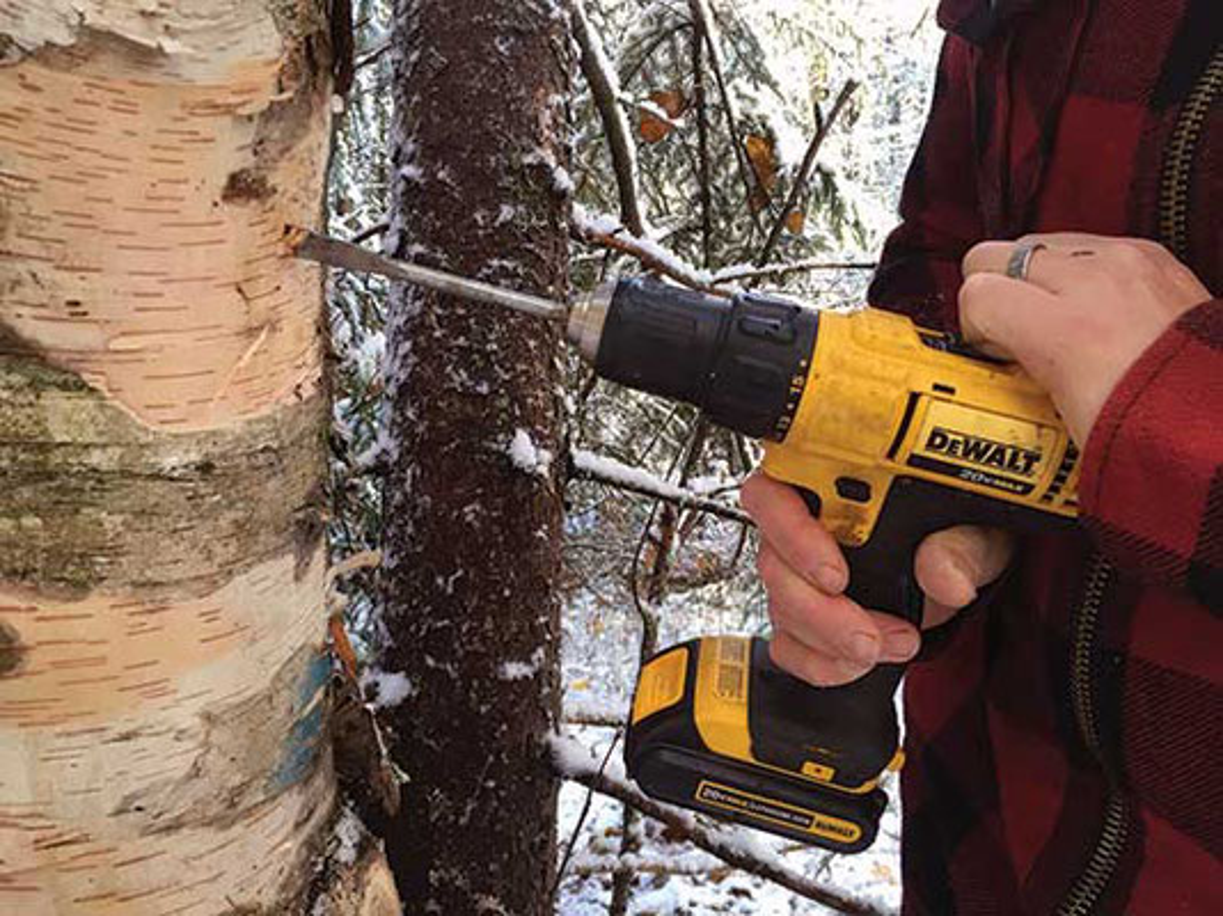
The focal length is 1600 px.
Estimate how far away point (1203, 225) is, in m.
0.559
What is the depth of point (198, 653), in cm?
50.7
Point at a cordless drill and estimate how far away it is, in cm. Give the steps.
Pixel: (848, 463)
Edges: (759, 298), (862, 848)
Span in pixels = √((862 − 759)² + (848 − 298)²) = 560 px
Physical span ≈ 20.8 cm
Distance from the camera = focal length × physical span ÷ span in pixels = 1600 × 20.8 ÷ 560 = 59.4 cm
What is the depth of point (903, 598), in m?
0.637
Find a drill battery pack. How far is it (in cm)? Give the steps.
Pixel: (763, 743)
Edges: (635, 701), (878, 782)
Span in pixels = √((878 − 635)² + (782 − 701)²) = 256 px
Physical span ≈ 11.1 cm
Distance from the camera = focal length × physical span ÷ span in pixels = 1600 × 11.1 ÷ 256 = 69.4 cm
